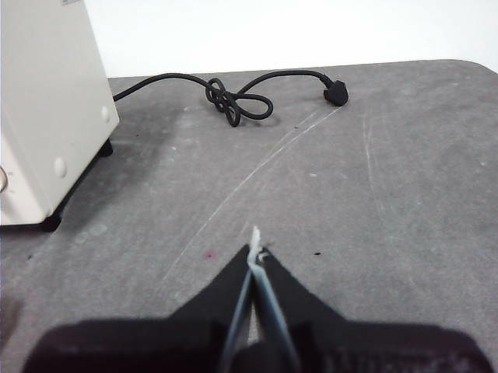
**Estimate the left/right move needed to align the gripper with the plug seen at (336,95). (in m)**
Right by 0.123 meters

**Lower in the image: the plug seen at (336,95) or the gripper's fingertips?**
The gripper's fingertips

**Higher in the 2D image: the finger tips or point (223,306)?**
The finger tips

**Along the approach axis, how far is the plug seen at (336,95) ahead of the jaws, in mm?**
Approx. 427 millimeters

